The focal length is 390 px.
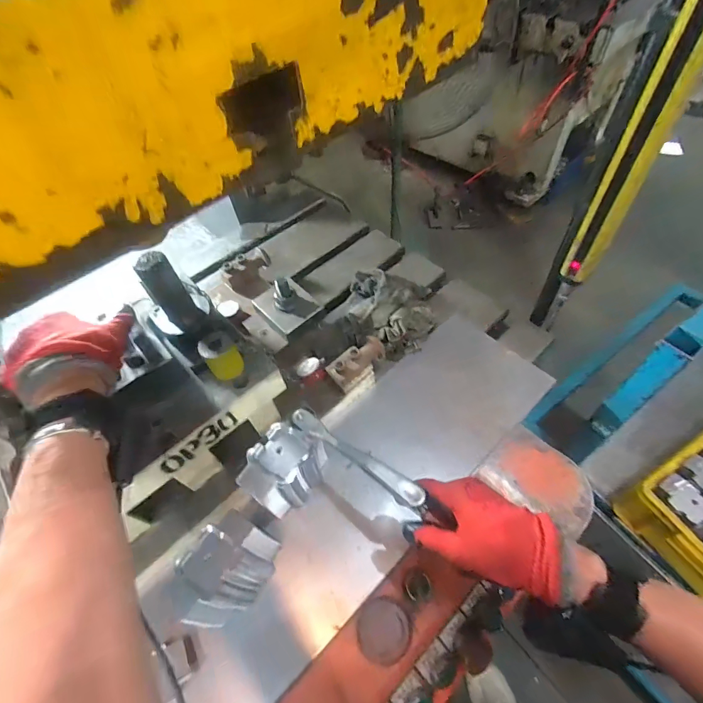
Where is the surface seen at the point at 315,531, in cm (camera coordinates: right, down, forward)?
(-4.6, 23.3, 50.8)

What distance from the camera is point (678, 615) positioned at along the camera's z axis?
0.908ft

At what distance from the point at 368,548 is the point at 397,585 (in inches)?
2.06

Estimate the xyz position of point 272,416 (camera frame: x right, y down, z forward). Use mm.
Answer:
(-108, 89, 537)

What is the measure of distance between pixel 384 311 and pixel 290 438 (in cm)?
28.7

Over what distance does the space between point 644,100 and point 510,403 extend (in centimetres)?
36.6

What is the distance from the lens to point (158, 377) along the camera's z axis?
1.481ft

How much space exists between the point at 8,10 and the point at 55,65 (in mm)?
14

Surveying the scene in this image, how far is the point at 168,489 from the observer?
0.53 m

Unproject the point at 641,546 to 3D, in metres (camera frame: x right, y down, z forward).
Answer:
(0.512, 0.344, 0.685)

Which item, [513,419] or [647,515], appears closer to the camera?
[513,419]

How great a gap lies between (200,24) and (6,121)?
7.1cm

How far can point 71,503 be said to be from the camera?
0.26m

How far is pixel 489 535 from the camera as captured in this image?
309 mm

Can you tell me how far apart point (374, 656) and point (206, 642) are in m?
0.19

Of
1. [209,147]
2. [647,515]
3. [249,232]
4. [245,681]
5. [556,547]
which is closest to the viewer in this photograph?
[209,147]

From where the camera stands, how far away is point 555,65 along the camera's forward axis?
1560 mm

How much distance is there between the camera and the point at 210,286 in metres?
0.74

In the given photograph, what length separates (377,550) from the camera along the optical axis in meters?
0.48

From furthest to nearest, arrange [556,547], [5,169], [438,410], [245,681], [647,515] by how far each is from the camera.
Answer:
1. [647,515]
2. [438,410]
3. [245,681]
4. [556,547]
5. [5,169]

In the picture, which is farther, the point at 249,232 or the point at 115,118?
the point at 249,232

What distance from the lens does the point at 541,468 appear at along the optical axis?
19.10 inches

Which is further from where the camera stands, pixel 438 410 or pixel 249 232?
pixel 249 232
